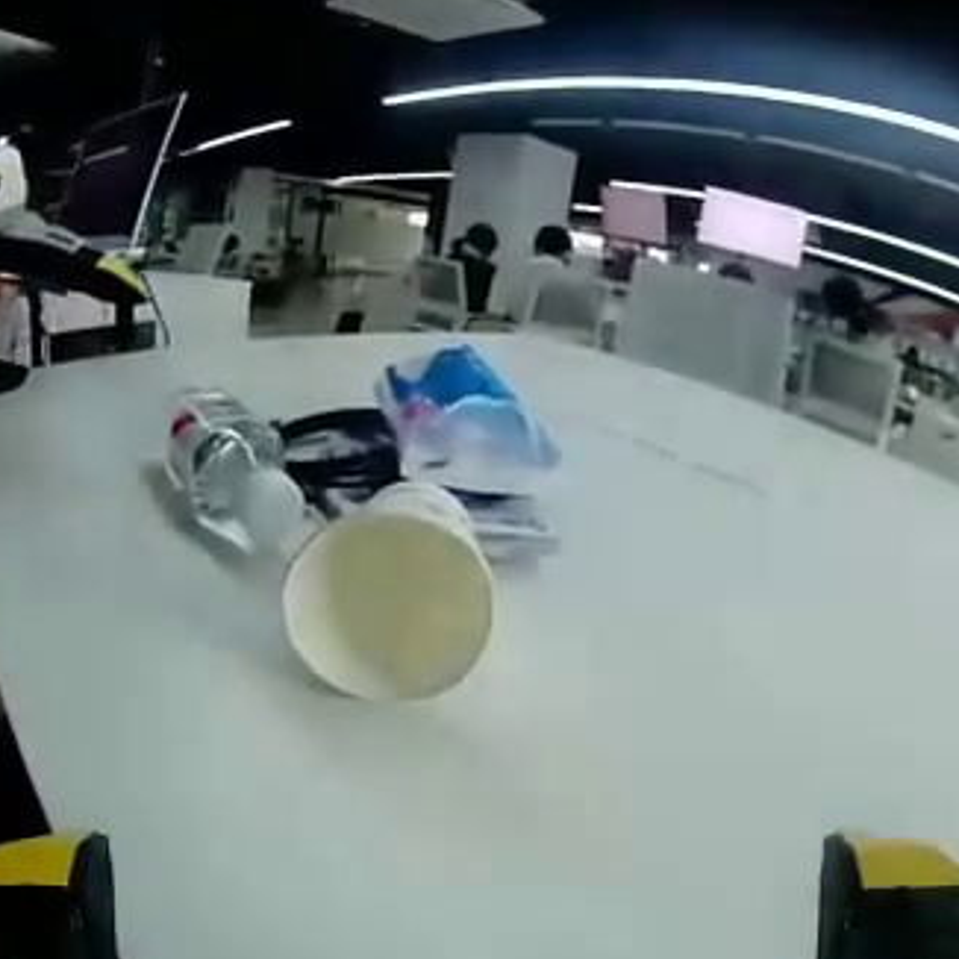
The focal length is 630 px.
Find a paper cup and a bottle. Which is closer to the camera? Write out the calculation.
Paper cup: at (386, 598), depth ≈ 21.2 cm
Bottle: at (225, 451), depth ≈ 30.2 cm
Compare the depths: 21.2 < 30.2
Closer to the camera: paper cup
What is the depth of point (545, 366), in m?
0.98
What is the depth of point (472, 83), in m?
3.71
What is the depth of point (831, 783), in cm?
21.3
